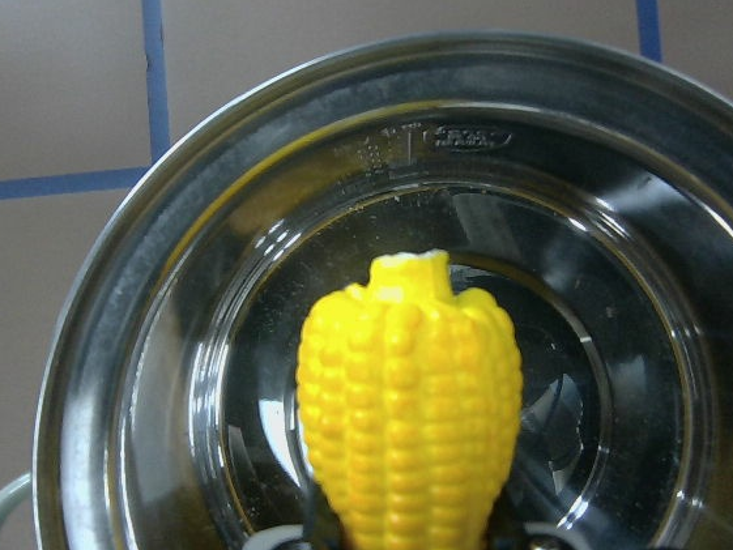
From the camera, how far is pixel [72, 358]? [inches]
6.8 inches
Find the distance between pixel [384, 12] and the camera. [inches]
12.0 inches
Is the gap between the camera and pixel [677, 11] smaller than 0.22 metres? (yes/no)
no
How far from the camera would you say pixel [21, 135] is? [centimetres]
31.4 centimetres
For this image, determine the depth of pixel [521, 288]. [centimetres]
25.9 centimetres
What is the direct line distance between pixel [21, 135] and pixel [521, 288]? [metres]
0.265 metres
